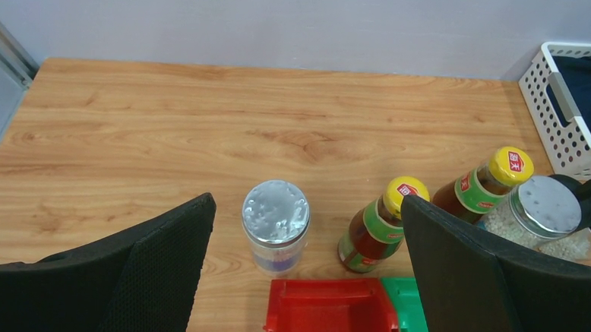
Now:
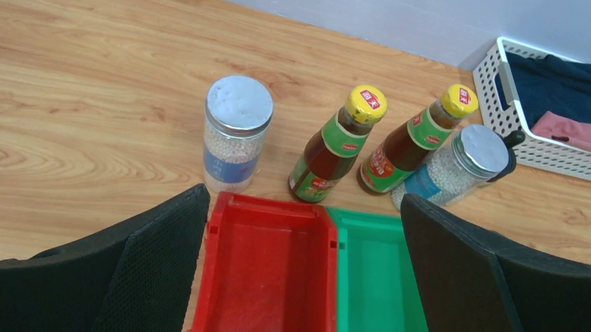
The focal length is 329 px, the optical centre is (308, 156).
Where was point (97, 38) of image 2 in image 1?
[137, 136]
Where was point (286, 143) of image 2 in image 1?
[329, 209]
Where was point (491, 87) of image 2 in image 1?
[544, 100]
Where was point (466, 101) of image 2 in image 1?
[519, 167]
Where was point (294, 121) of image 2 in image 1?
[334, 182]
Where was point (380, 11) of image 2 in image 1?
[405, 45]
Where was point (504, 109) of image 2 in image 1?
[564, 126]
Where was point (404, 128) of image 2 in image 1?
[451, 189]
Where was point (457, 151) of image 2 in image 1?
[517, 213]
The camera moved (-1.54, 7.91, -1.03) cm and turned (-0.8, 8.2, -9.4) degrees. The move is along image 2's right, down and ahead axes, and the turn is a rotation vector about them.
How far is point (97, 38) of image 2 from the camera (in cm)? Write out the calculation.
In image 1: (137, 136)
Lens distortion: small
Corrected for the turn = (137, 136) rotated by (0.8, -8.2, 9.4) degrees = (79, 95)
Parallax in y = 95 - 38 = 57 px
Pixels from centre = 95 - 156 = -61 px
Depth = (focal length * move down - pixels from centre * move ahead) / parallax = (329 * 7.91 - (-61) * (-1.03)) / 57 = (2602.39 - 62.83) / 57 = 2539.56 / 57 = 44.6 cm
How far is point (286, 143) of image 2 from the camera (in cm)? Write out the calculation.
In image 1: (329, 209)
Lens distortion: small
Corrected for the turn = (329, 209) rotated by (0.8, -8.2, 9.4) degrees = (273, 203)
Parallax in y = 203 - 143 = 60 px
Pixels from centre = 203 - 156 = 47 px
Depth = (focal length * move down - pixels from centre * move ahead) / parallax = (329 * 7.91 - 47 * (-1.03)) / 60 = (2602.39 - (-48.41)) / 60 = 2650.8 / 60 = 44.2 cm
